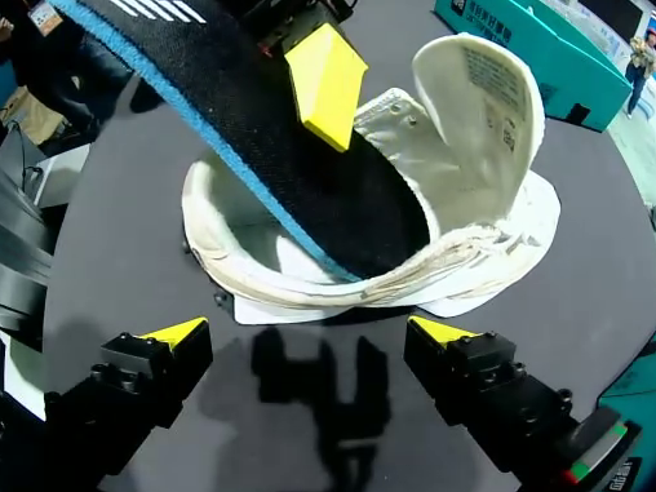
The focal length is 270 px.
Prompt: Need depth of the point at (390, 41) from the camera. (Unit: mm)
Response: 341 mm

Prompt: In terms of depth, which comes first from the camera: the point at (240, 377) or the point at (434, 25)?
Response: the point at (240, 377)

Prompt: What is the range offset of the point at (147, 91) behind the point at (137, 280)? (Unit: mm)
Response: 99 mm

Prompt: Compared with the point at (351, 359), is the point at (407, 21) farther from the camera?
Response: yes

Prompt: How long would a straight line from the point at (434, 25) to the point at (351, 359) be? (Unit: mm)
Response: 592 mm

